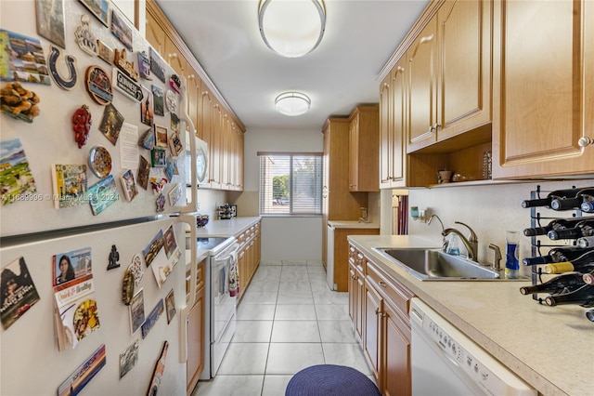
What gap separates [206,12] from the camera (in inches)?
73.7

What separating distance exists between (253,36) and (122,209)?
193 cm

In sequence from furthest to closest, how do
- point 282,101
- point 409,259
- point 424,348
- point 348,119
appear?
1. point 348,119
2. point 282,101
3. point 409,259
4. point 424,348

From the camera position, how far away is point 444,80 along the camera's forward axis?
5.37ft

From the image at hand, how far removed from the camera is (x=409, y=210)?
8.89 feet

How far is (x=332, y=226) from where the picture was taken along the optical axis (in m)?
3.81

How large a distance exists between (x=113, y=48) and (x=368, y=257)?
1.80m

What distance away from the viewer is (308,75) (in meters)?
2.85

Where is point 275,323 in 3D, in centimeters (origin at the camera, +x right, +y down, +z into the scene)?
(-22, 129, 284)

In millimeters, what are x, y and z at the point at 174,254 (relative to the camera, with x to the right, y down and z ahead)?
(-452, 208, 1022)

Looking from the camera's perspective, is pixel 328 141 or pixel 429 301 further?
pixel 328 141

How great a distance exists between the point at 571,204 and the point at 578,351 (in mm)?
409

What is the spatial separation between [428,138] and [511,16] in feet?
2.56

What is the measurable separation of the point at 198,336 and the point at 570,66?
7.36 feet

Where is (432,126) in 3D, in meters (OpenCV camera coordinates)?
(0.86, -0.45, 1.75)

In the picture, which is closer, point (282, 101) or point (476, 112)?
point (476, 112)

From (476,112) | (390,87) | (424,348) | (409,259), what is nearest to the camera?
(424,348)

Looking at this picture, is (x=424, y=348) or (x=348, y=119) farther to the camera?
(x=348, y=119)

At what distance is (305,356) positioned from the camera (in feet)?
7.40

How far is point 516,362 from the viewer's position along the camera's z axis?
69 centimetres

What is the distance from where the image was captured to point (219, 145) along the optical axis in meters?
3.46

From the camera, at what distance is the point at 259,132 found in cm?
518

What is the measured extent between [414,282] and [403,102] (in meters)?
1.52
